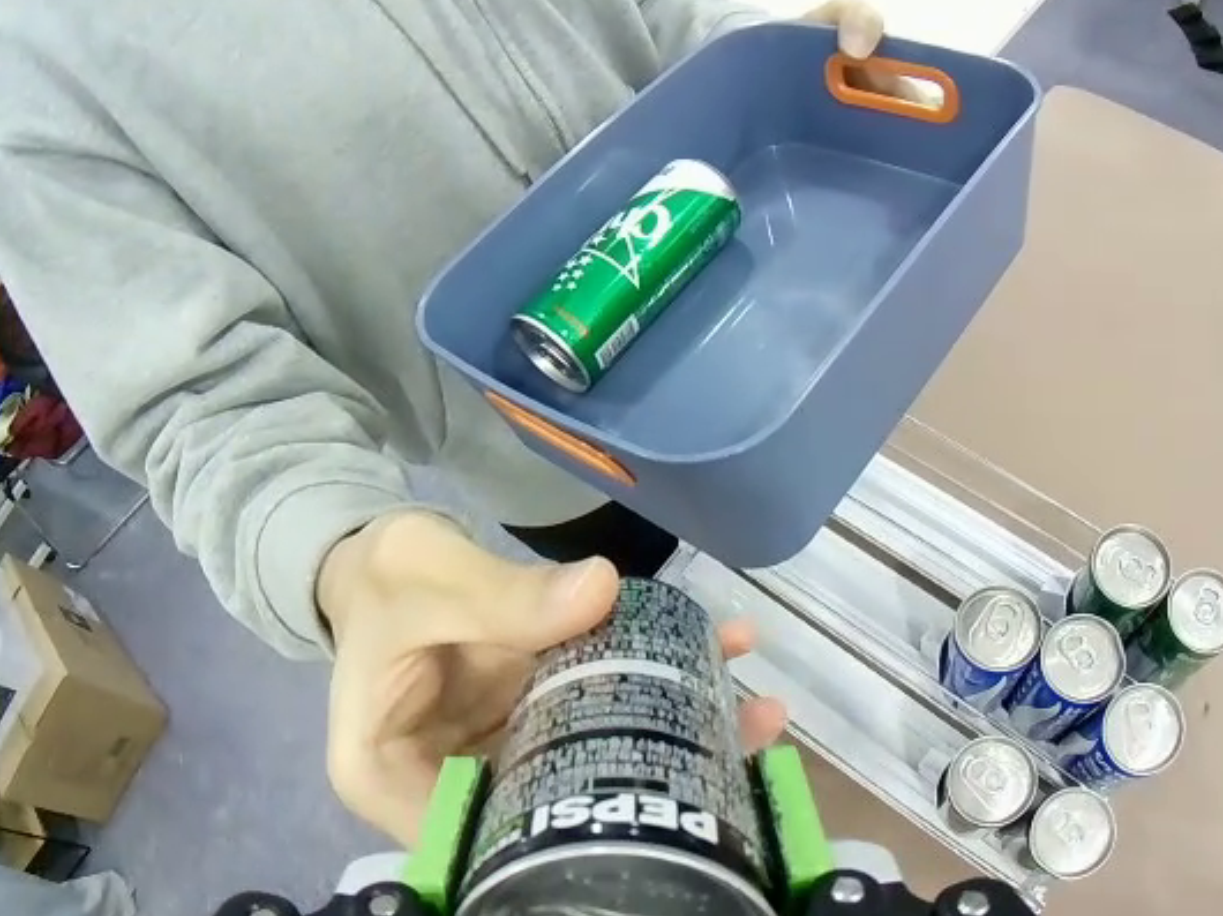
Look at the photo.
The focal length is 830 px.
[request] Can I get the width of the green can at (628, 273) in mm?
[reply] About 49 mm
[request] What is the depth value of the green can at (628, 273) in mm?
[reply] About 385 mm
